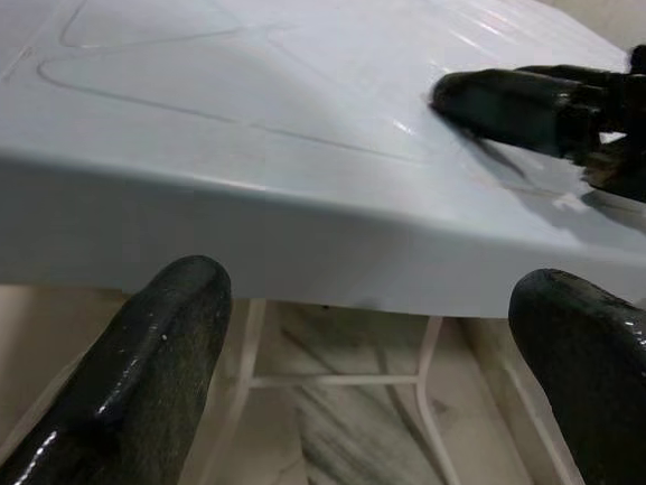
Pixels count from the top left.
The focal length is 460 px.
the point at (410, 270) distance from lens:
163 millimetres
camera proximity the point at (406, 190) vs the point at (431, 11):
The point at (406, 190)
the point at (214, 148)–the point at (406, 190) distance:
65 millimetres
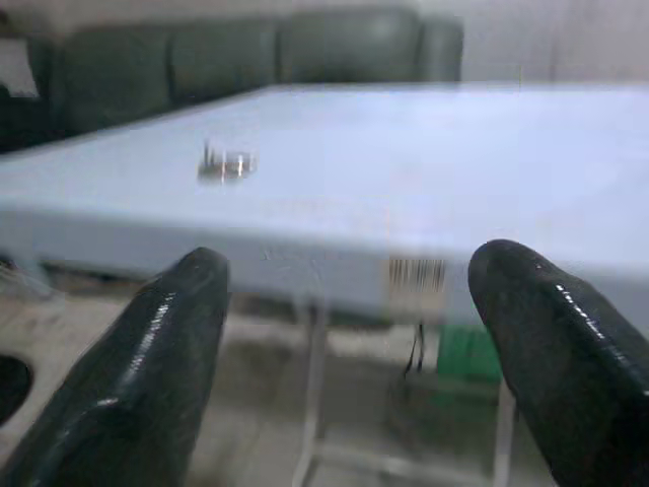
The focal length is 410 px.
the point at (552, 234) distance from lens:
214 millimetres
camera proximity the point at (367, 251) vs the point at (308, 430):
The point at (367, 251)
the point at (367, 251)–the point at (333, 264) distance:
22 millimetres
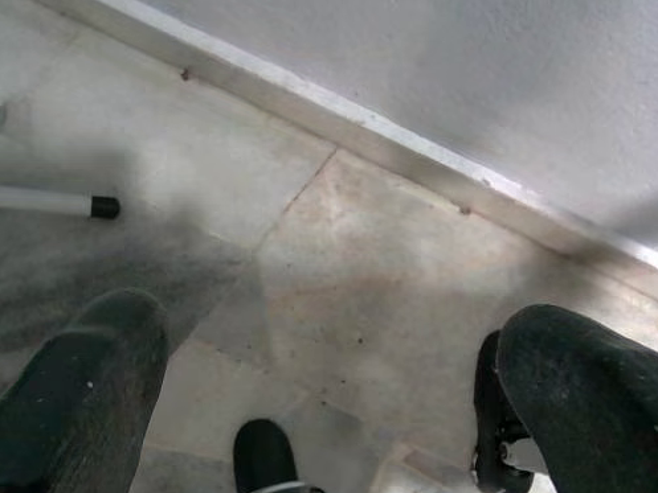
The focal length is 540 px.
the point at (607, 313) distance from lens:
668 millimetres
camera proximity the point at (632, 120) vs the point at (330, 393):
The point at (632, 120)
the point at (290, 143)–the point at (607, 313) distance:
441 millimetres
